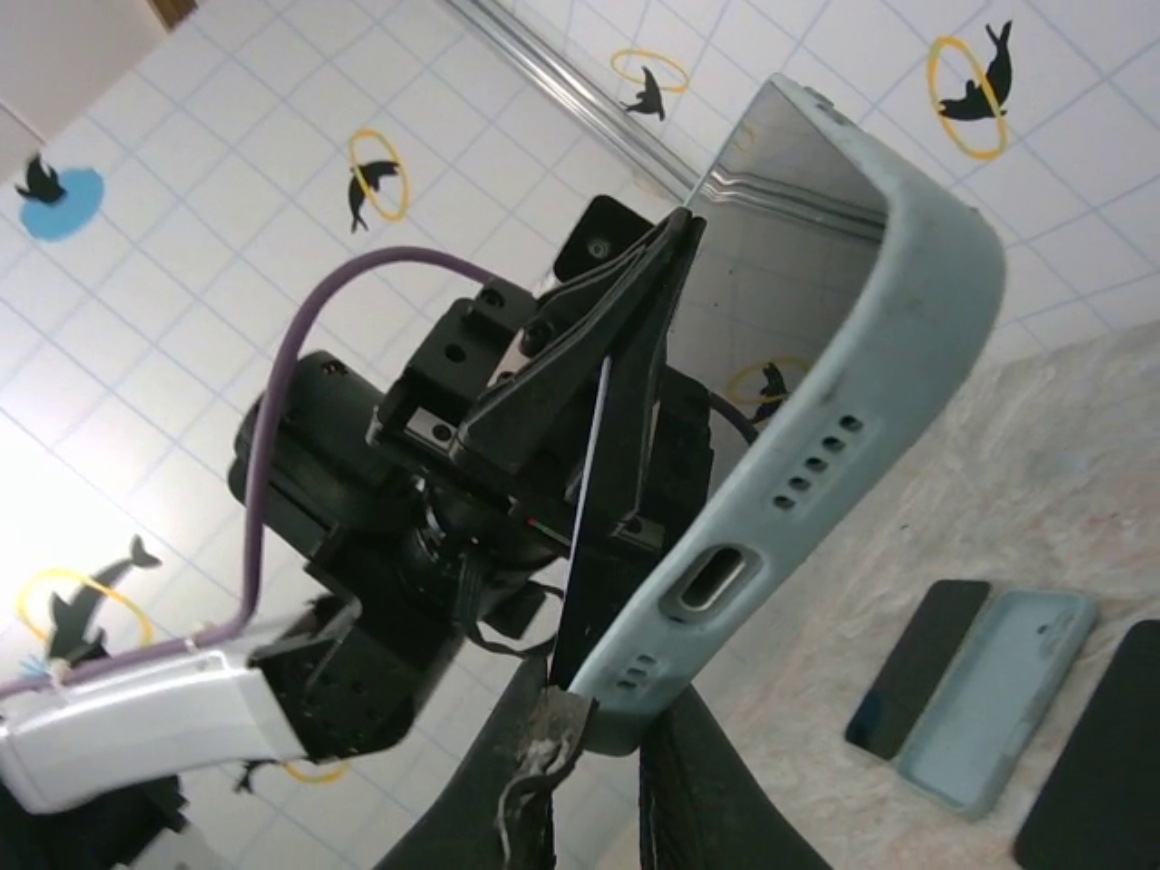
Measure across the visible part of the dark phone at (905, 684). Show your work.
Actual span ≈ 14.4 cm
Edges: (866, 750), (967, 580)
Apparent span = √((967 - 866)² + (750 - 580)²) = 198 px
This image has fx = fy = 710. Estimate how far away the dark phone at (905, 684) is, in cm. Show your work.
Distance = focal length × actual span / apparent span = 710 × 14.4 / 198 = 51.6 cm
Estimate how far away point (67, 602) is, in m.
0.721
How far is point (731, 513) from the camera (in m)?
0.062
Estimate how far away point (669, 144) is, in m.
0.834
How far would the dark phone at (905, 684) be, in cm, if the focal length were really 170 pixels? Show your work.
Distance = focal length × actual span / apparent span = 170 × 14.4 / 198 = 12.4 cm
